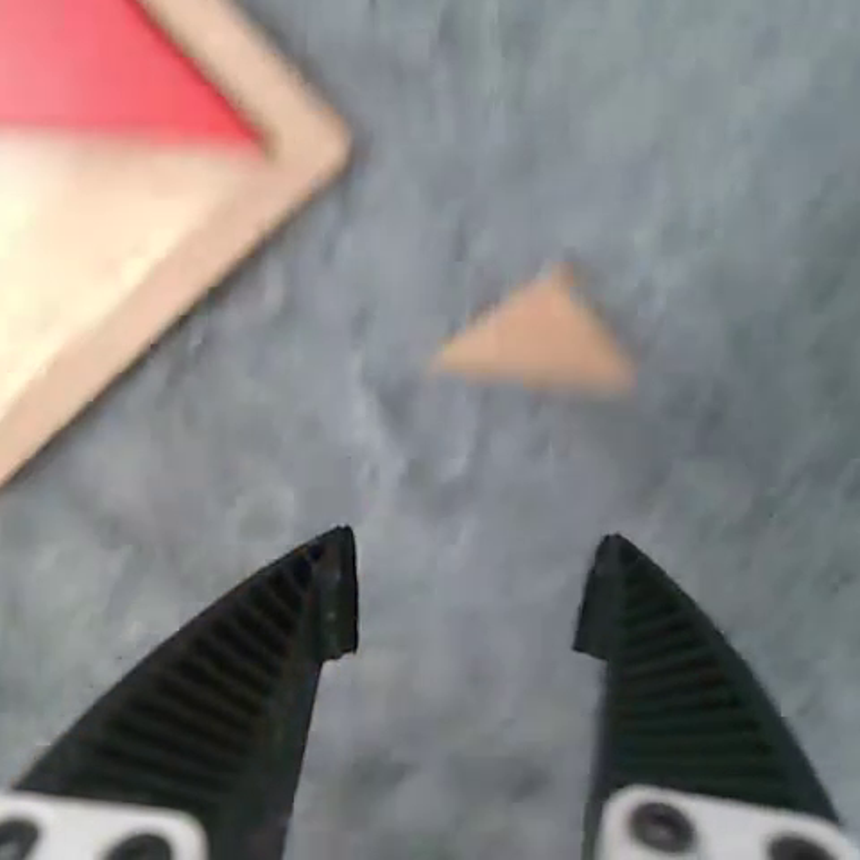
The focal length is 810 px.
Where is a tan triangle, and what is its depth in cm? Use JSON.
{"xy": [538, 339], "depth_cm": 18.5}
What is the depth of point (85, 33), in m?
0.151
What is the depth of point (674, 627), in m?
0.106
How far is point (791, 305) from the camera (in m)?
0.186
